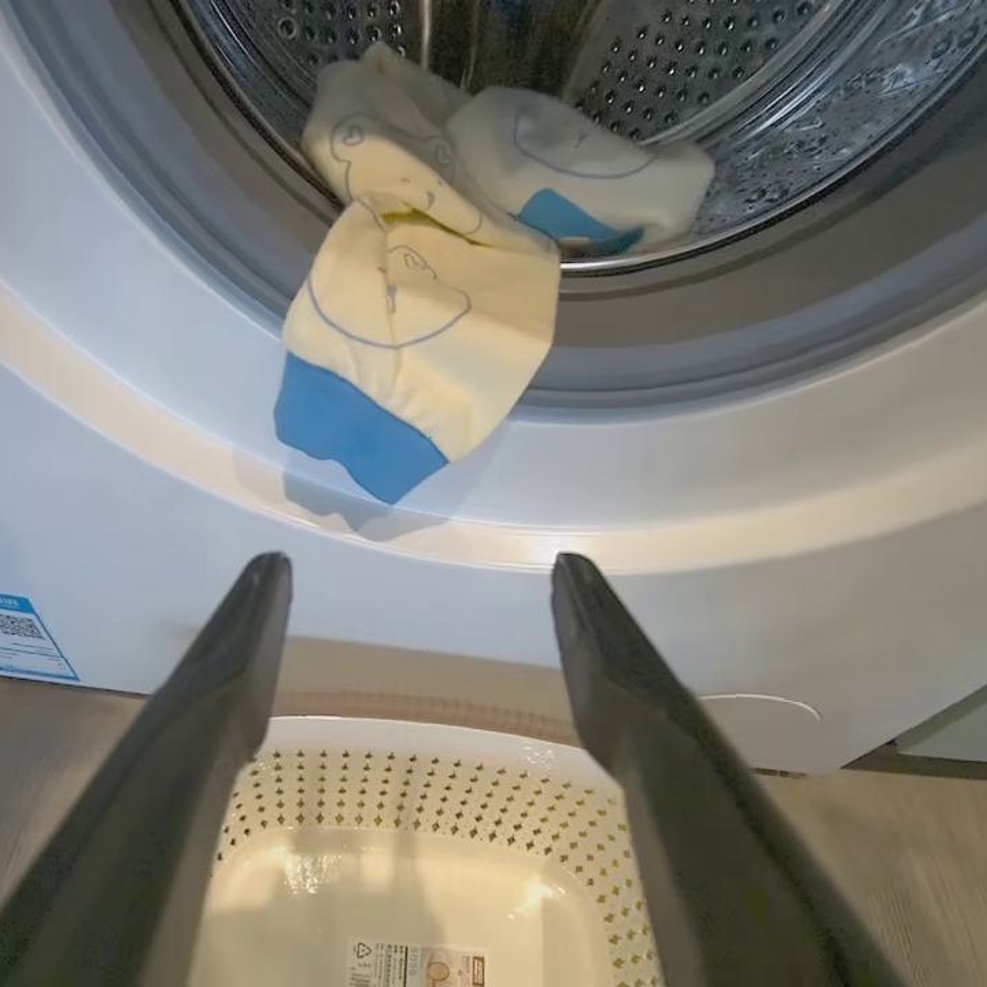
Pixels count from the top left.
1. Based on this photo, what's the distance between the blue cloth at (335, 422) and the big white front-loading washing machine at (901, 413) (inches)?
8.2 inches
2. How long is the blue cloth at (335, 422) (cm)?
6.1 centimeters
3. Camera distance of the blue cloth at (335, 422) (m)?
0.240 meters
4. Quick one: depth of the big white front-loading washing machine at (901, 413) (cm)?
24.2 centimeters
